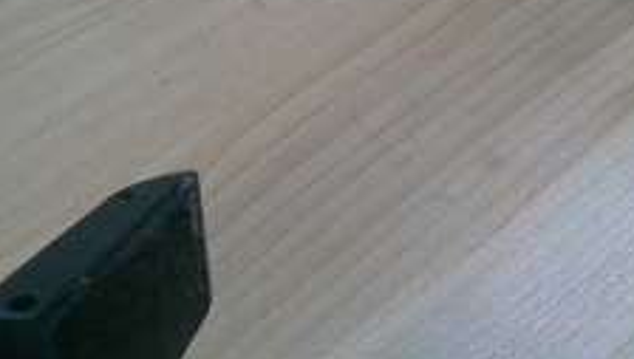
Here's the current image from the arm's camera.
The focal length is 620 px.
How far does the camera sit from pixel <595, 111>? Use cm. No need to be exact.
about 16 cm
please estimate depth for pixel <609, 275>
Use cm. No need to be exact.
about 14 cm
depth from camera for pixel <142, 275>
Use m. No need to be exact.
about 0.08 m
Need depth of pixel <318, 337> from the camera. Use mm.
about 153 mm
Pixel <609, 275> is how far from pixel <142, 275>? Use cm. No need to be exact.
about 11 cm
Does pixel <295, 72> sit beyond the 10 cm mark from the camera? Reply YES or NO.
YES
